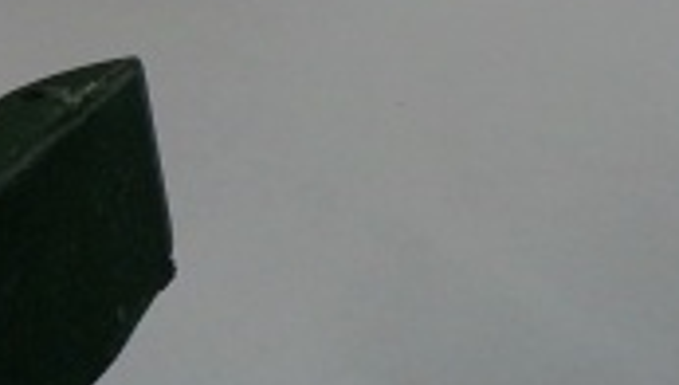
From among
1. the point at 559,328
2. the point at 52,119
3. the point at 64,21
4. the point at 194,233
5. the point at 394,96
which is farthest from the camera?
the point at 64,21

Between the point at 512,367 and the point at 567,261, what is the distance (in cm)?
2.7

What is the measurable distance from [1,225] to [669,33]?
0.189 meters

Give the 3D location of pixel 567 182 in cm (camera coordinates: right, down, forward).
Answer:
(5.0, -0.2, 18.5)

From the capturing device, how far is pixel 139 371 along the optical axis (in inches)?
6.85

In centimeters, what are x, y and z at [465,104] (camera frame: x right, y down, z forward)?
(3.1, -2.2, 21.1)

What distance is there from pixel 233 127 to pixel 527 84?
0.074 metres

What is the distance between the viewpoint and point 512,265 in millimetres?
173

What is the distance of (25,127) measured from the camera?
0.263 ft

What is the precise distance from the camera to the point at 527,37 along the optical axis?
0.227m

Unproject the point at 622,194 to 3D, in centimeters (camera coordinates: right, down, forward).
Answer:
(6.1, 0.1, 17.9)

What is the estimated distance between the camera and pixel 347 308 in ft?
0.570

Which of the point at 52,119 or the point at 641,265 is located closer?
the point at 52,119

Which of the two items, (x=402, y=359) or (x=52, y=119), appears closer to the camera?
(x=52, y=119)

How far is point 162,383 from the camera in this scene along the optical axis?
0.561ft

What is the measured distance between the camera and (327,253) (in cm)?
18.6

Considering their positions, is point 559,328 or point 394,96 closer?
point 559,328

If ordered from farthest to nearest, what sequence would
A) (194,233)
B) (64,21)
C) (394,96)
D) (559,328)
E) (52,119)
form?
(64,21) → (394,96) → (194,233) → (559,328) → (52,119)

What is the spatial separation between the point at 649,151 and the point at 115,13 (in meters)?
0.166

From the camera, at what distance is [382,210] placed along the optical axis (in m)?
0.191

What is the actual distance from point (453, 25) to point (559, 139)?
2.26 inches

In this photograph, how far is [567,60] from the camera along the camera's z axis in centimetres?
21.6
